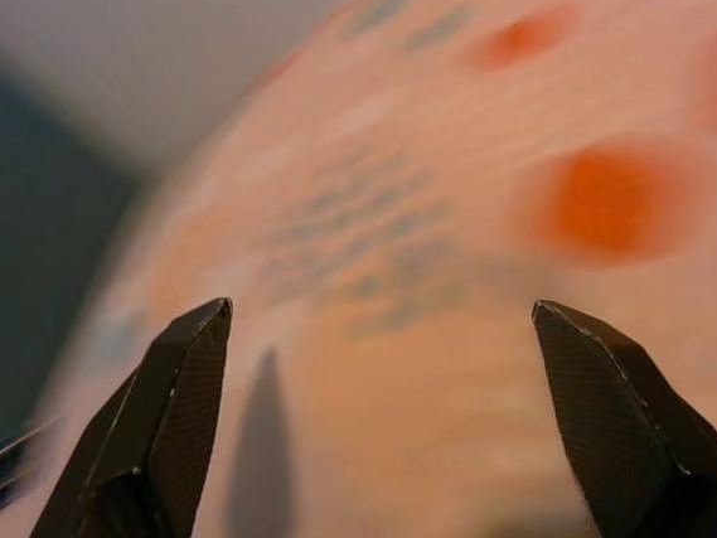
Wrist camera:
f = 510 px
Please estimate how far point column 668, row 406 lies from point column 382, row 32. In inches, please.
8.0 in
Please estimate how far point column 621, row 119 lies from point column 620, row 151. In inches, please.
0.5 in
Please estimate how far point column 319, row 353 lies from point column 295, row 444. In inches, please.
1.0 in
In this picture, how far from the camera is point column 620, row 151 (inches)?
4.9 in
